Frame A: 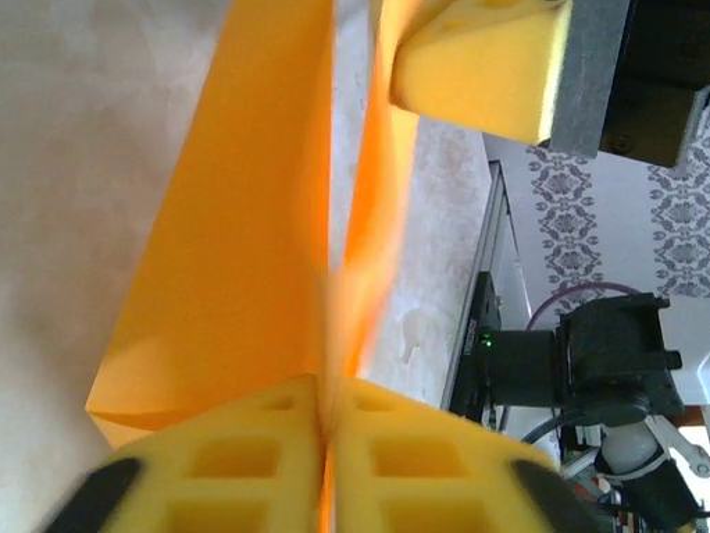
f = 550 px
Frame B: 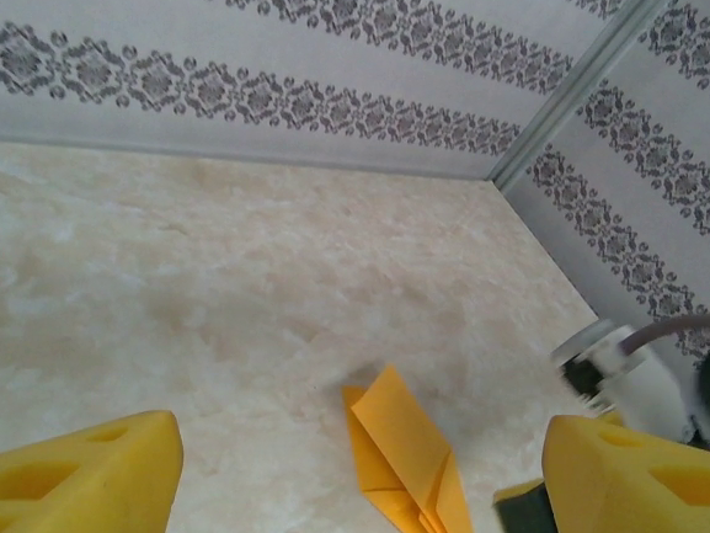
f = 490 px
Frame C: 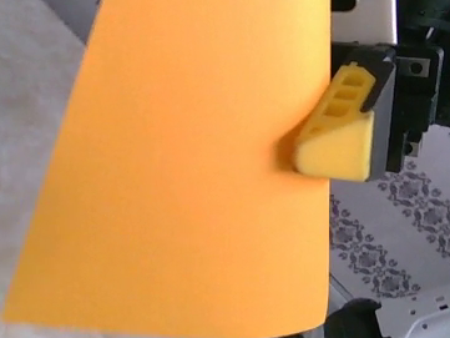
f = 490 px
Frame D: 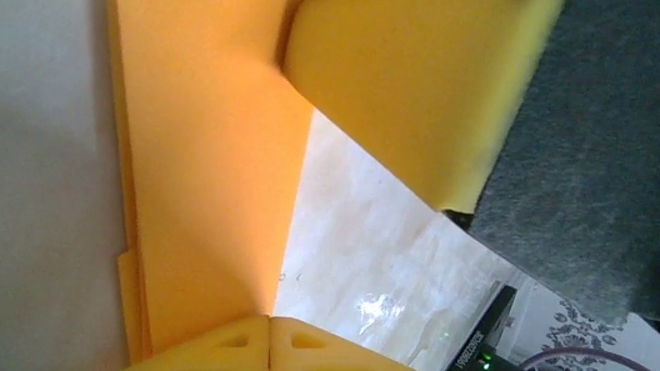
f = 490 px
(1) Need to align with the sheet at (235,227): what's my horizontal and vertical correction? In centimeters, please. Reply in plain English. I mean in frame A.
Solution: Jog 1.9 centimetres to the left and 1.6 centimetres up.
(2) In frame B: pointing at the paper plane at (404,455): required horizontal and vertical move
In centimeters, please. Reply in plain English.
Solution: Translate 3.5 centimetres to the right and 24.4 centimetres down.
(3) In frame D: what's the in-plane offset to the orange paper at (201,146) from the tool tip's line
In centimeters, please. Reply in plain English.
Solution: Shift 1.1 centimetres to the left and 4.1 centimetres up.
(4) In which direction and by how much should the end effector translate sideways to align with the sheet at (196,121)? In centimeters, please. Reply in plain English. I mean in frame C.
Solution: For the sheet at (196,121): 0.7 centimetres to the left.
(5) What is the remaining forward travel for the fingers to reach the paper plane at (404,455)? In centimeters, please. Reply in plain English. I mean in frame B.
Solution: About 21.6 centimetres.
